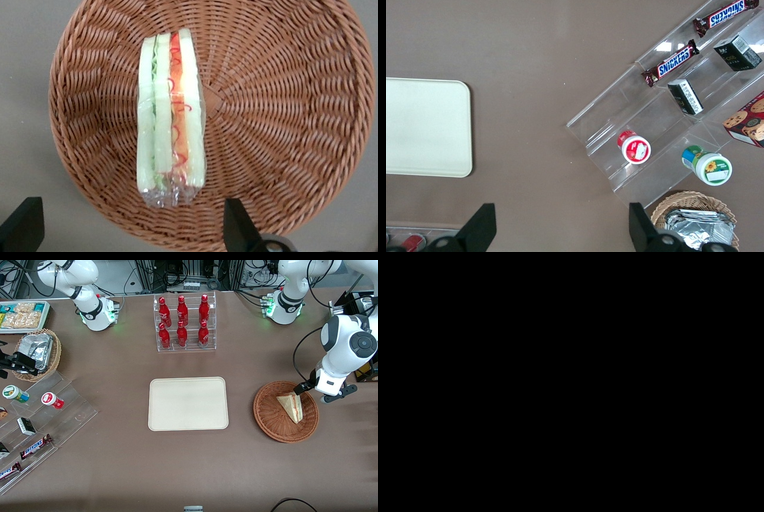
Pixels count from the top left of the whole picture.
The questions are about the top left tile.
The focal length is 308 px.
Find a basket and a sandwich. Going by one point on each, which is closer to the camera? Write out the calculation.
Basket: pixel (283, 68), depth ≈ 31.0 cm
Sandwich: pixel (171, 117), depth ≈ 23.4 cm
Compare the depths: 23.4 < 31.0
Answer: sandwich
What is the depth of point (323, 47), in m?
0.28
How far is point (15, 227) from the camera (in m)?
0.12
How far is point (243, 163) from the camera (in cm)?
32.9
